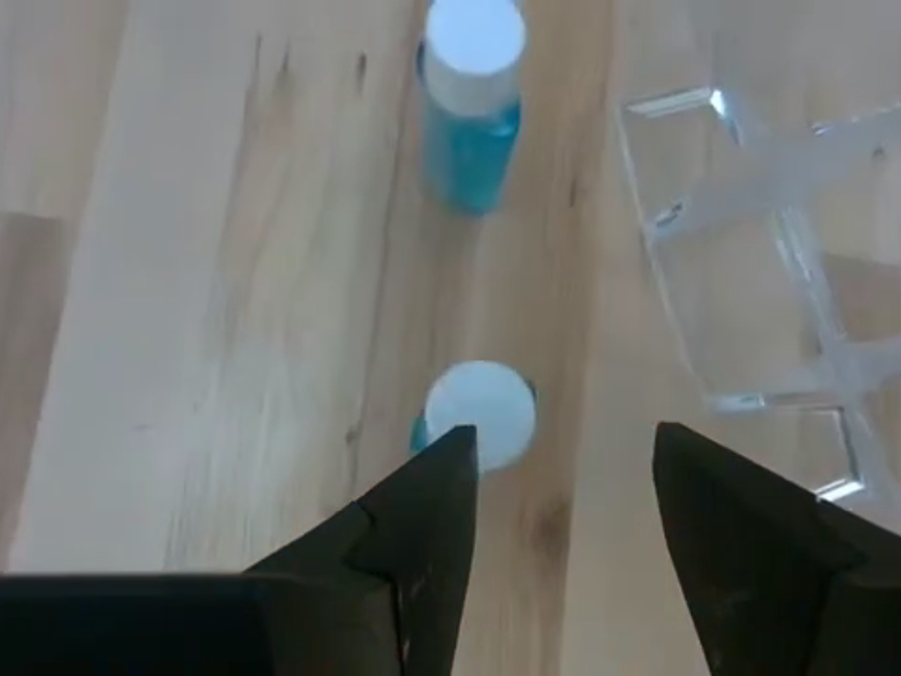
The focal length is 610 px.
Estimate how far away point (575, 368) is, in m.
0.223
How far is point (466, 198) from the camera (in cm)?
21.0
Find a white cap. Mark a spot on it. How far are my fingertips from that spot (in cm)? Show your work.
Where the fingertips would meet: at (574, 450), depth ≈ 11.0 cm
White cap: at (487, 66), depth ≈ 13.6 cm
Forward = object depth - fingertip depth = 13.6 - 11.0 = 2.6 cm
Right of the fingertips ≈ -1.7 cm
Down from the fingertips ≈ -8.1 cm
Distance = √(forward² + right² + down²) = √(2.6² + (-1.7)² + (-8.1)²) = 8.7 cm
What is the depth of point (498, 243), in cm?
22.5
